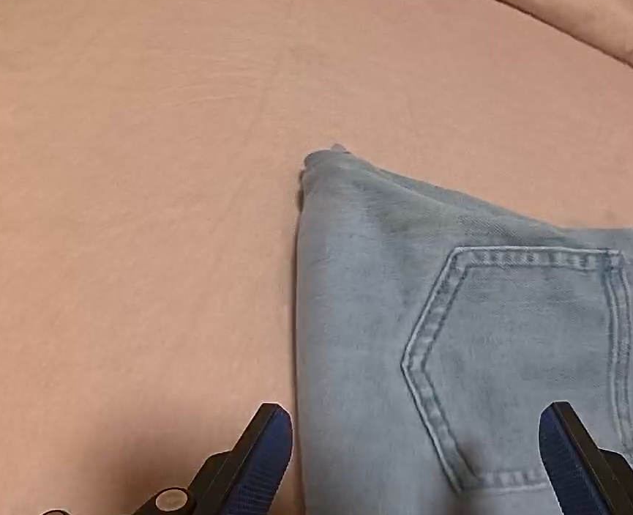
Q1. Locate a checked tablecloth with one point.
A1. not in view

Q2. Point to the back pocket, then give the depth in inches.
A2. column 519, row 362, 7 inches

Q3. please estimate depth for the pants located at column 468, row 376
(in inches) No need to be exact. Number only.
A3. 6

